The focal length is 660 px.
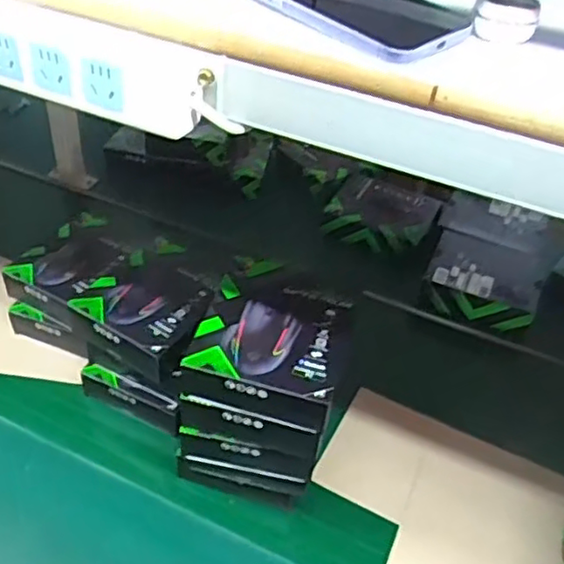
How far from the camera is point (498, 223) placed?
3.827 feet

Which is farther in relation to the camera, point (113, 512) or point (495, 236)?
point (495, 236)

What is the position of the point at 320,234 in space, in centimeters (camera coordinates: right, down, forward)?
(7.4, -9.1, 128.6)

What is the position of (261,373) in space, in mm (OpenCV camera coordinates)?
(-21, 92, 667)

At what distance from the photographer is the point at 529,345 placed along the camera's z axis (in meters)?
1.139

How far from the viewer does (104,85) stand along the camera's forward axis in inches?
17.28

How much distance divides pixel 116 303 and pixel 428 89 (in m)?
0.583

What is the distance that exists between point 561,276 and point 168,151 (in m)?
0.736

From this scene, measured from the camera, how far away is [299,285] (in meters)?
1.300

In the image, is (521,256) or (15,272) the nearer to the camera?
(15,272)

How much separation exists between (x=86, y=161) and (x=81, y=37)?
34.55 inches

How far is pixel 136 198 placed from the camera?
132.0 cm

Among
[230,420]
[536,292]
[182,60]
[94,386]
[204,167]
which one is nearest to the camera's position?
[182,60]

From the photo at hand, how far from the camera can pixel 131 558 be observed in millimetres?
757

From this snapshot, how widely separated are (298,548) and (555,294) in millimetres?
606

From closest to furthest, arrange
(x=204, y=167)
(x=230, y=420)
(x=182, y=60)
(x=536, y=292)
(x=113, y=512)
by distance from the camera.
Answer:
(x=182, y=60), (x=230, y=420), (x=113, y=512), (x=536, y=292), (x=204, y=167)

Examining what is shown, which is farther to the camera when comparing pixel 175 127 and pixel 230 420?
pixel 230 420

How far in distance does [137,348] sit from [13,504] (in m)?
0.244

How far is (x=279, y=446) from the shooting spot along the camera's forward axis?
0.717 m

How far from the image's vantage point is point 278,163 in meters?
1.273

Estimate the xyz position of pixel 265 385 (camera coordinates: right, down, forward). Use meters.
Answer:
(-0.016, 0.104, 0.661)

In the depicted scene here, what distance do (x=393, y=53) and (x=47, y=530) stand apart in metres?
0.667

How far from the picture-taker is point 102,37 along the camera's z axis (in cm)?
43.6
